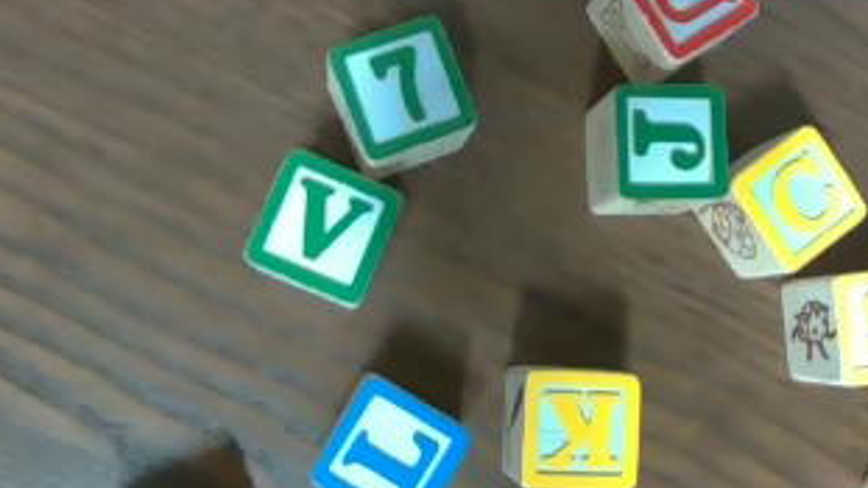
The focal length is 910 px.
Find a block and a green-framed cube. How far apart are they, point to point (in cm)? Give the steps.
Block: at (674, 1), depth ≈ 23.4 cm
Green-framed cube: at (403, 98), depth ≈ 22.3 cm
Offset in the image plane ≈ 7.4 cm
Depth offset = 23.4 - 22.3 = 1.1 cm
Total distance = √(offset in the image plane² + depth offset²) = √(7.4² + 1.1²) = 7.5 cm
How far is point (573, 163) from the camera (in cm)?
26.0
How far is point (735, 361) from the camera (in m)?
0.268
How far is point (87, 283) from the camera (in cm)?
23.9
